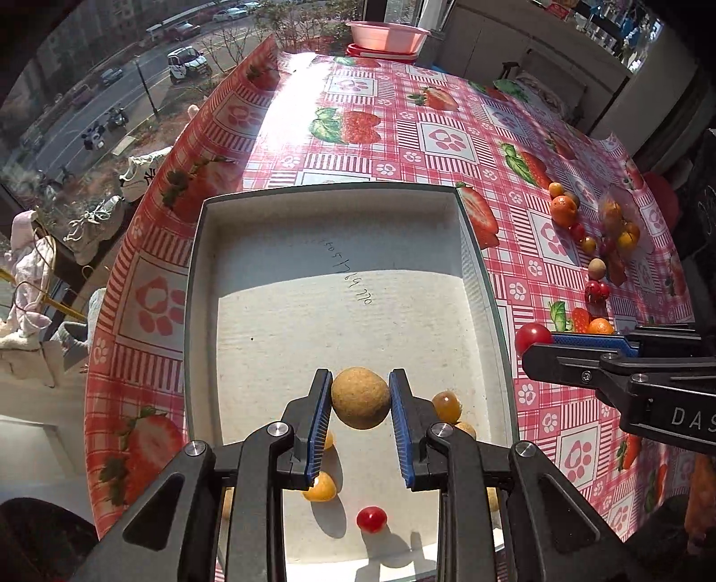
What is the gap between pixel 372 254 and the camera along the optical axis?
0.214 meters

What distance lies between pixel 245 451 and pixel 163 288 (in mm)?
174

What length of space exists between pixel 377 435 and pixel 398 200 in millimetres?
180

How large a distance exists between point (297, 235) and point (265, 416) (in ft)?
0.455

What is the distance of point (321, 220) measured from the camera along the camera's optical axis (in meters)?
0.218

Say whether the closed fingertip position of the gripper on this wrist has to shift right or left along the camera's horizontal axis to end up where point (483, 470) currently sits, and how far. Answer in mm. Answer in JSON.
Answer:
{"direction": "right", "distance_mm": 34}

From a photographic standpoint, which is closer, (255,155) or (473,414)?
(473,414)

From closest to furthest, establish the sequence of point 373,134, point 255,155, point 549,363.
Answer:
point 549,363 < point 255,155 < point 373,134

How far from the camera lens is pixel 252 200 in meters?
0.192

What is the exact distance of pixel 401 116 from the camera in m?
0.298

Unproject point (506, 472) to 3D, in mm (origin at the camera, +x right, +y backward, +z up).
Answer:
(42, -61, -48)

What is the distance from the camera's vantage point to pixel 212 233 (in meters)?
0.193

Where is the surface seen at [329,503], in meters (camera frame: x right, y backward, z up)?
(-0.021, -0.153, -0.136)

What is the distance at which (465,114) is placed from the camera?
1.056 ft

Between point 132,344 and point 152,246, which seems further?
point 152,246

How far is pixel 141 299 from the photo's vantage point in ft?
0.524

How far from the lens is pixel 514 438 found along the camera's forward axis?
15.3 cm

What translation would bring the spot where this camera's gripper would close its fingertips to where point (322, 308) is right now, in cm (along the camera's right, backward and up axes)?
(-2.7, -6.6, 3.3)

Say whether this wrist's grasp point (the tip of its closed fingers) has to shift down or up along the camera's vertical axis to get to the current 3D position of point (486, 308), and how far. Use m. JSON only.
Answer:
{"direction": "up", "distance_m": 0.033}

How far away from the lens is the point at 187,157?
196mm

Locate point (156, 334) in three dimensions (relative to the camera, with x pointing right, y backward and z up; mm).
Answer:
(-155, -167, -22)

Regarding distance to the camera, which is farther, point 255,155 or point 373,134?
point 373,134

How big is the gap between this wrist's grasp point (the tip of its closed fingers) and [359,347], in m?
0.060

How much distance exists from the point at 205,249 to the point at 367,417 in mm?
168

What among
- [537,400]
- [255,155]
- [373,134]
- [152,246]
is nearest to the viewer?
[152,246]

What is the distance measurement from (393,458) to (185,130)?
320 mm

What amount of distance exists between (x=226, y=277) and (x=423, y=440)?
183 mm
